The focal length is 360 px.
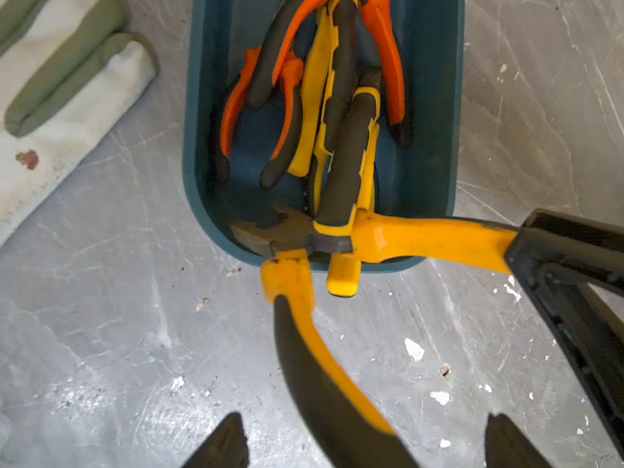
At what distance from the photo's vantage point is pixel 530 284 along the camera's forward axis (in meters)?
0.110

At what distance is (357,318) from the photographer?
0.283 m

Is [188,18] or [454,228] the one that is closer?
[454,228]

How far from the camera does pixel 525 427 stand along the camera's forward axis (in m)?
0.324

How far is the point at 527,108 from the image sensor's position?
32.7 centimetres

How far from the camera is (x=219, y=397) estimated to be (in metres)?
0.258

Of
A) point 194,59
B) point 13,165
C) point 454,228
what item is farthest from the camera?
point 13,165

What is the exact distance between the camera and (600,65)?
0.355 m

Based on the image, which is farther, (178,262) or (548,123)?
(548,123)

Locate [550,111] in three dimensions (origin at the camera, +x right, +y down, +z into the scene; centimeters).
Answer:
(24.1, -11.5, 33.5)

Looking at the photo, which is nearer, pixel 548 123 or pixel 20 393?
pixel 20 393

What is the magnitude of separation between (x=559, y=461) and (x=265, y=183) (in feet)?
1.246

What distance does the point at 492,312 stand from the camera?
1.033ft

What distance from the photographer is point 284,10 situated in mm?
219

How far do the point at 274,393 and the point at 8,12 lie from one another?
26.4 centimetres

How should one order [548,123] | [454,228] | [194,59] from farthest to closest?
[548,123] → [194,59] → [454,228]

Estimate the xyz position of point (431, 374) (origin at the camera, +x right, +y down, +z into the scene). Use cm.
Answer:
(10.2, 11.1, 29.8)

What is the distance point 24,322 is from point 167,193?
4.03 inches

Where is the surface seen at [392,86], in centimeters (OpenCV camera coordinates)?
(5.6, -9.4, 24.1)

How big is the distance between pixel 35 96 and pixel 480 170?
318mm

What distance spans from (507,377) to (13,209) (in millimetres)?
382

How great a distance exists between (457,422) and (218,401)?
20.0 centimetres

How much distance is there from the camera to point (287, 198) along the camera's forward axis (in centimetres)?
26.4
